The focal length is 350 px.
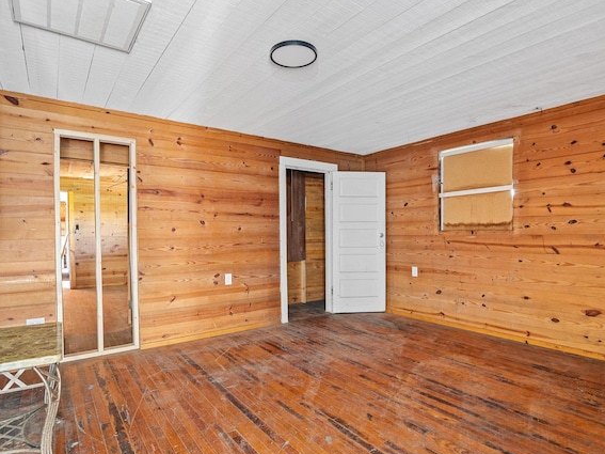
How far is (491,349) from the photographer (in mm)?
3375

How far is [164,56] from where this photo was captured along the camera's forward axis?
7.48ft

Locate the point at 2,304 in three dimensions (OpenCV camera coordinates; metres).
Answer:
(-2.46, 0.64, 2.80)

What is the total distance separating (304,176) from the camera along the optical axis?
5.49 m

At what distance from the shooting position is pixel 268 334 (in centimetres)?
390

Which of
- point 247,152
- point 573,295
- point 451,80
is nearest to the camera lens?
point 451,80

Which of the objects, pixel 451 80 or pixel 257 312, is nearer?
pixel 451 80

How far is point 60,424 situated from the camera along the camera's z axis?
2.10 m

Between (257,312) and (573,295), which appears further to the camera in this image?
(257,312)

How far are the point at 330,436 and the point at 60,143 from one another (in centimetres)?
328

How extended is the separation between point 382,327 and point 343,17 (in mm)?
3356

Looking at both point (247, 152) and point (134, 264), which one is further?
point (247, 152)

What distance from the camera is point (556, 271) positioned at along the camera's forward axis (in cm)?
334

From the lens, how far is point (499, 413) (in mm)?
2223

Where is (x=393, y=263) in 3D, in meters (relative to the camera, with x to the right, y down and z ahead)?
(1.27, 0.51, 4.88)

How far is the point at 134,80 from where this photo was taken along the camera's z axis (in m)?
2.65

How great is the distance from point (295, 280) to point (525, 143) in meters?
3.59

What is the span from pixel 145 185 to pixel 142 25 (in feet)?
5.92

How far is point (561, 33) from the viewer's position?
206cm

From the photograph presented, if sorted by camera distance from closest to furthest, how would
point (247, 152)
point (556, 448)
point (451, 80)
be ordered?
point (556, 448) < point (451, 80) < point (247, 152)

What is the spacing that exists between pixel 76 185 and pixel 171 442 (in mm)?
6535

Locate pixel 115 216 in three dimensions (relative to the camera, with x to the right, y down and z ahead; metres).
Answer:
(-3.22, -0.18, 5.91)

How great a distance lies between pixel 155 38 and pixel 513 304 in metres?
3.97
